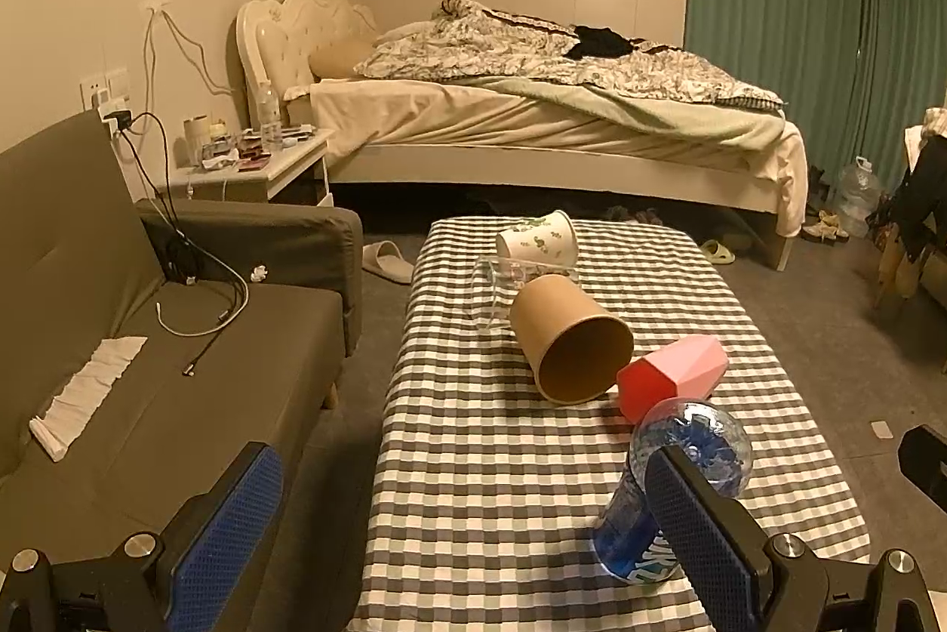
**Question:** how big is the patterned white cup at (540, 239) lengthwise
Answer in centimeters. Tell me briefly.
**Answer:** Probably 8.4 centimeters.

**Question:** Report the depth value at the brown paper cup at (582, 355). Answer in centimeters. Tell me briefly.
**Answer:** Somewhere near 40.4 centimeters.

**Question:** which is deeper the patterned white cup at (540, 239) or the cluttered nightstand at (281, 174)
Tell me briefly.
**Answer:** The more distant is the cluttered nightstand.

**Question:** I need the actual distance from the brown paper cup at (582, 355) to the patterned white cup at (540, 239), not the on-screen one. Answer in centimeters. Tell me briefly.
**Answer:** approx 16.7 centimeters

